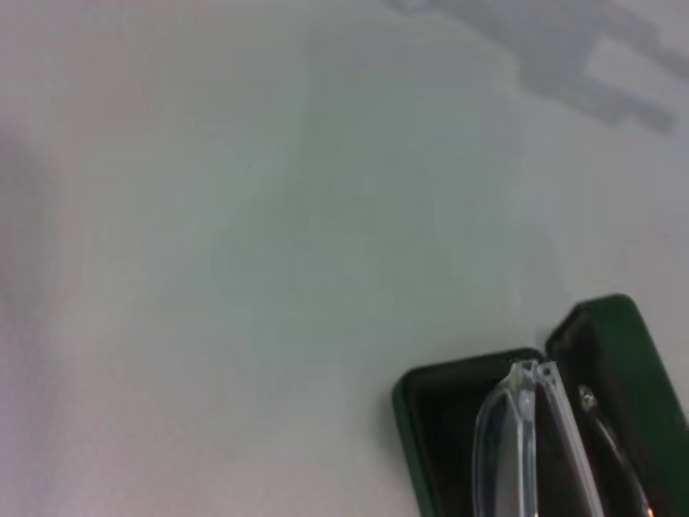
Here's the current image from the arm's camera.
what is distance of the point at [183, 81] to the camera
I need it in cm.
Roughly 29.7 cm.
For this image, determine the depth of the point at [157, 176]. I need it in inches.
Around 10.8 in.
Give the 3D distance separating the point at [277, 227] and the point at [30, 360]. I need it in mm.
Roughly 106 mm.
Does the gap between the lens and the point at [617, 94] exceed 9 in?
yes
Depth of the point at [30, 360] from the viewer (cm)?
I'd estimate 23.4 cm.
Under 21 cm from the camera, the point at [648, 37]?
no
